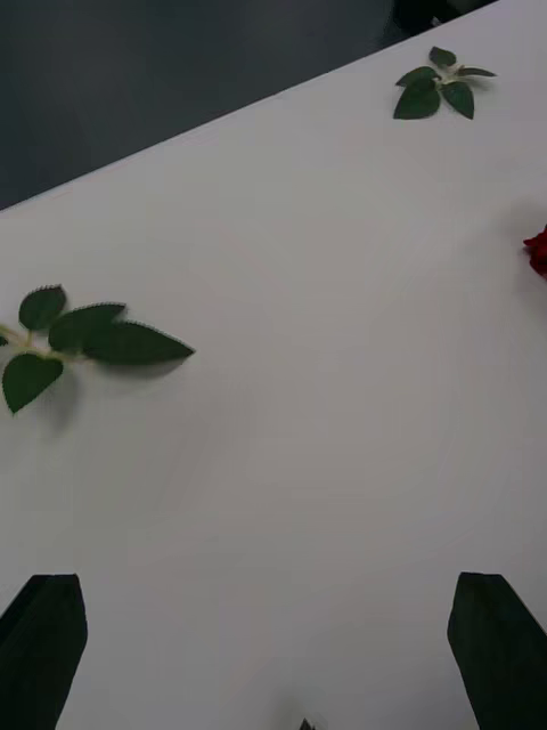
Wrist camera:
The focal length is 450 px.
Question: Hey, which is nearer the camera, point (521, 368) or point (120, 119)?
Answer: point (521, 368)

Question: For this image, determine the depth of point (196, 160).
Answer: 0.422 metres

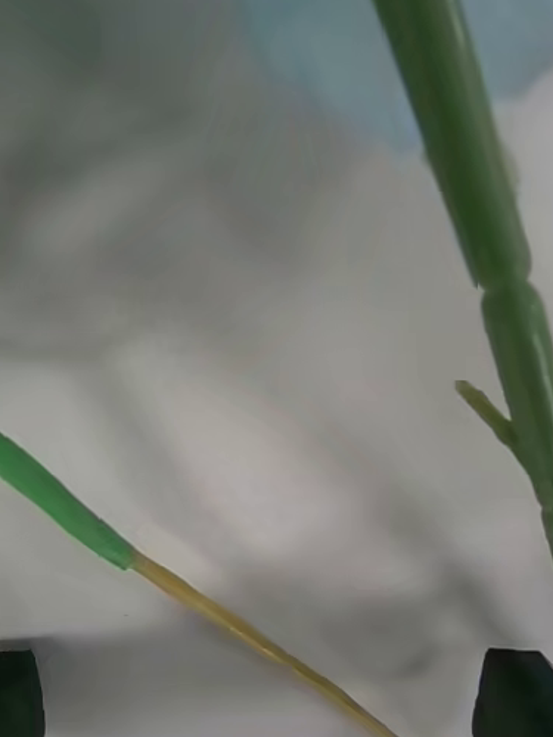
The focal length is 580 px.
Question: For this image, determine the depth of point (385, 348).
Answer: 0.093 metres

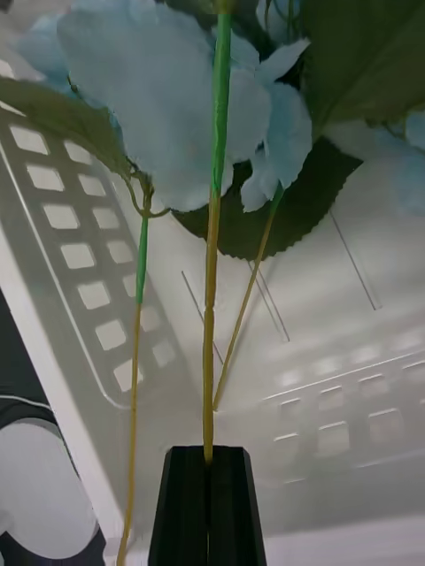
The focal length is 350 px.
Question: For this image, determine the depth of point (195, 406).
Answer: 0.249 metres

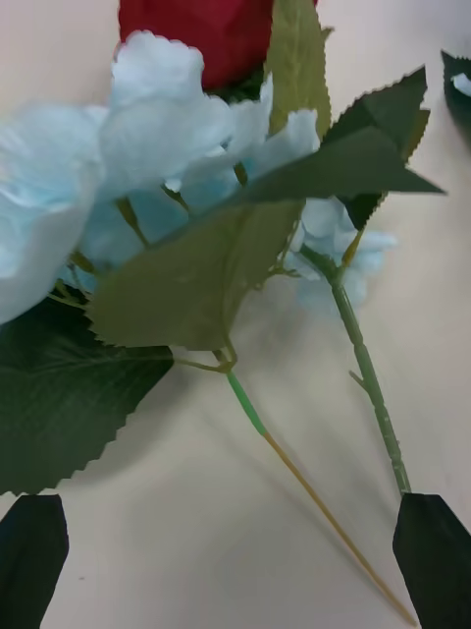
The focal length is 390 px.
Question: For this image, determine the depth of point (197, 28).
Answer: 0.142 metres

